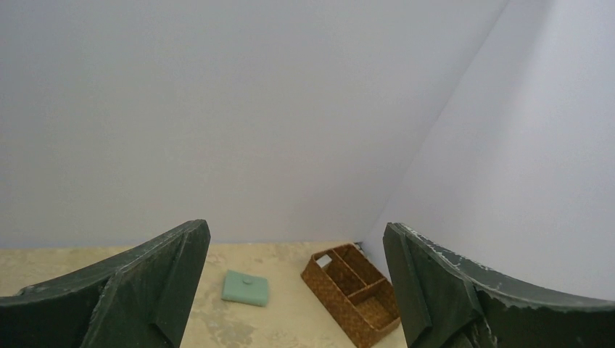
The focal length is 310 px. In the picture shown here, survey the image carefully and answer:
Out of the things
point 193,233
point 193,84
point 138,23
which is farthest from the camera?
point 193,84

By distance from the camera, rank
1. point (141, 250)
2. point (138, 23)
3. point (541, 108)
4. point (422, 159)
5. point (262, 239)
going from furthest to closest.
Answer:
point (422, 159) → point (262, 239) → point (541, 108) → point (138, 23) → point (141, 250)

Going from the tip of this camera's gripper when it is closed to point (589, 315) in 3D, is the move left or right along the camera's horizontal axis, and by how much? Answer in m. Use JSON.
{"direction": "right", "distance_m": 0.045}

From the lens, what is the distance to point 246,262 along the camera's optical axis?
0.846 m

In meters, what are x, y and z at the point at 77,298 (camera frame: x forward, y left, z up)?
(0.064, 0.049, -0.026)

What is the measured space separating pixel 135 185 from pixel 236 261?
0.320 metres

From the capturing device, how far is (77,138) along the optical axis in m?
0.566

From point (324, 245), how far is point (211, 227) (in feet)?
1.293

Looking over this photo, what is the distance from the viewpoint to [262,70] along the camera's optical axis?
0.644 meters

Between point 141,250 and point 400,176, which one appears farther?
point 400,176

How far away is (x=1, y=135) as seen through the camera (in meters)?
0.516

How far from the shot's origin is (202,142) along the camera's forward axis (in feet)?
2.219

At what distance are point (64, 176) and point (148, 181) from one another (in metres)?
0.144

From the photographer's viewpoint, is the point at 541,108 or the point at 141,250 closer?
the point at 141,250

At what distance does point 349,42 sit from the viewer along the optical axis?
2.270 feet

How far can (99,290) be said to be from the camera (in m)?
0.072

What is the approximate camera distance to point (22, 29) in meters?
0.456

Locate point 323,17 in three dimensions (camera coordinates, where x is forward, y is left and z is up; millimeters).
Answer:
(635, -25, 323)

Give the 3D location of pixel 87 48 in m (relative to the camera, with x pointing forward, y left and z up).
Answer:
(0.499, 0.362, 0.204)

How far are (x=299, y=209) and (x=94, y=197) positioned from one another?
1.657 ft

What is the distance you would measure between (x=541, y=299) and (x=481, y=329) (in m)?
0.014

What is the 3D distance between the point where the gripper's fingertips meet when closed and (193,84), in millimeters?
542

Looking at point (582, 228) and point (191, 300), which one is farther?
point (582, 228)

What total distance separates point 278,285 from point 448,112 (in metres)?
0.706

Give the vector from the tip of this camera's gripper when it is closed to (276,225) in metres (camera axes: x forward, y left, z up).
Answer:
(0.777, 0.095, -0.124)

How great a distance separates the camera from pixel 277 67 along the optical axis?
65.3 centimetres

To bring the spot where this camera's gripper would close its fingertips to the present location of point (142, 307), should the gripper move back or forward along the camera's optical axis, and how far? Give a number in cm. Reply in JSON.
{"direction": "back", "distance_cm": 5.9}
